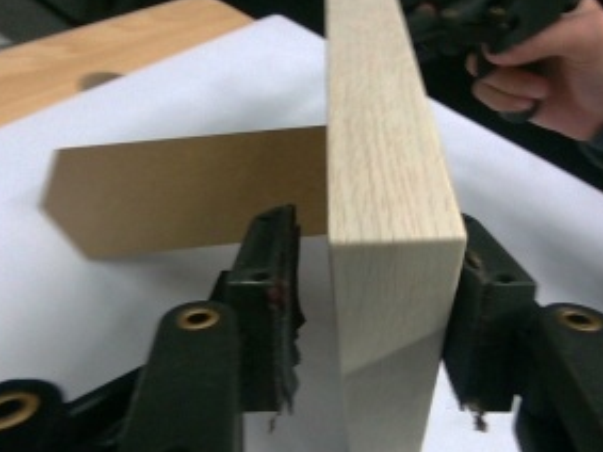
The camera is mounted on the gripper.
Prompt: depth of the spot at (201, 116) relative to the spot at (501, 280), how much more
No need to be exact.
Response: 309 mm farther.

Prompt: depth of the spot at (37, 165) relative to the spot at (363, 354), how much more
No need to be exact.
Response: 209 mm farther.

Prompt: depth of the spot at (64, 65) relative to the spot at (141, 241), how much more
No need to be exact.
Response: 164 mm farther.

Prompt: What's the distance to the spot at (56, 50) from the camera position? No need to be exact.
Response: Around 421 mm.

Prompt: How much is the distance from the spot at (201, 116) to the spot at (363, 354)? No need to be exact.
Response: 332 mm or so.

